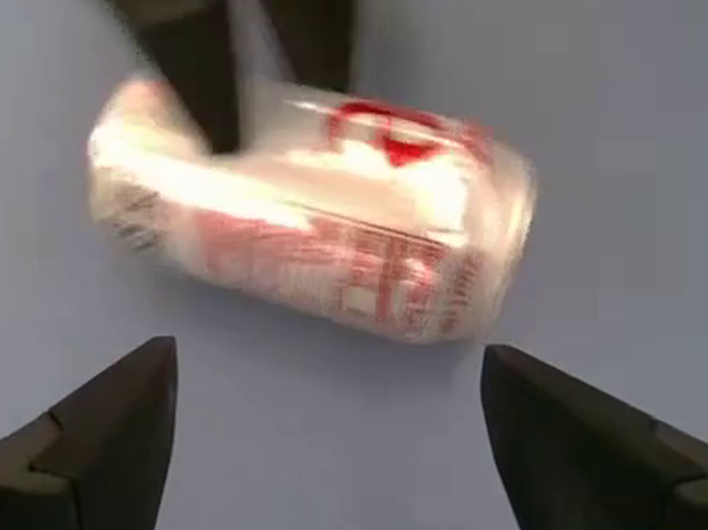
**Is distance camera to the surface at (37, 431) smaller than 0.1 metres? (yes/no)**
yes

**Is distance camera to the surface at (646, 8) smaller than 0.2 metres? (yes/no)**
no

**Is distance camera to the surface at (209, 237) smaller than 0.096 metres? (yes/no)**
no

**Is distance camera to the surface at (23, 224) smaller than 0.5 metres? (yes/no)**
yes

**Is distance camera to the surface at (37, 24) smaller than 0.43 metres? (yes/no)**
yes

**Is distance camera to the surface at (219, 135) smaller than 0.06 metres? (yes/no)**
no

